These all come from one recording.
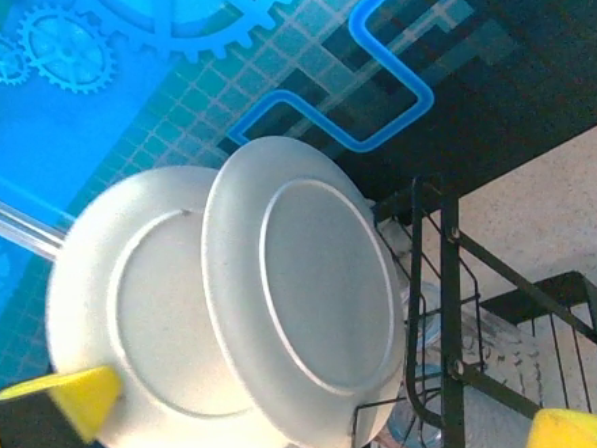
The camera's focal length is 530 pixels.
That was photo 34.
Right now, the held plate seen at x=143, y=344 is twenty-two centimetres from the gripper tips.
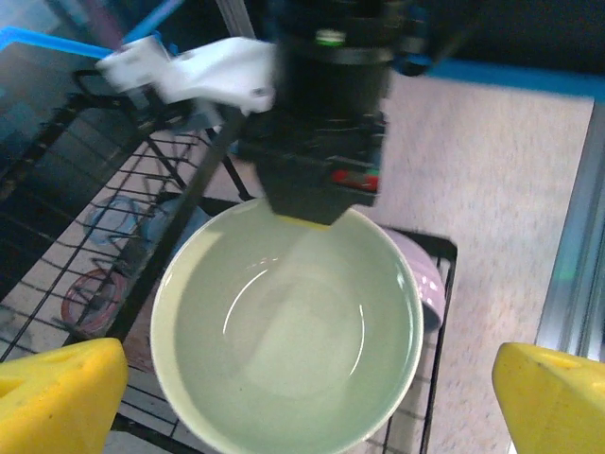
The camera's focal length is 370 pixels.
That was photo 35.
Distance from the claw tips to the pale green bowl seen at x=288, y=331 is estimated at seventeen centimetres.
